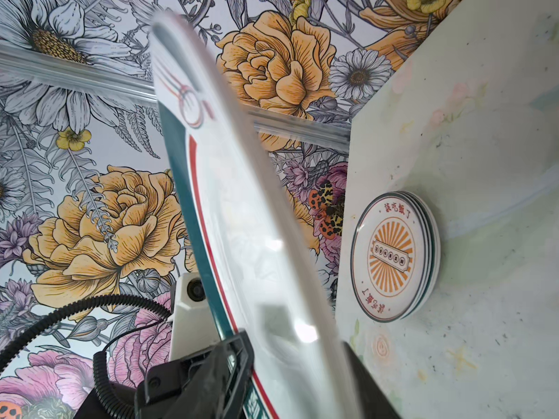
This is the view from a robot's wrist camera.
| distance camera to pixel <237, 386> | 123 mm |
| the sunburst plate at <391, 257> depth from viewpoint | 347 mm |
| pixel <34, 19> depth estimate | 462 mm |
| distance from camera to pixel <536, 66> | 230 mm |
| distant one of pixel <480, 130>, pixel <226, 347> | pixel <480, 130> |
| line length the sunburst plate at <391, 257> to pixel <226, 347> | 324 mm |
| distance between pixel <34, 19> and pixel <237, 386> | 694 mm |
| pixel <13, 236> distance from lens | 500 mm |
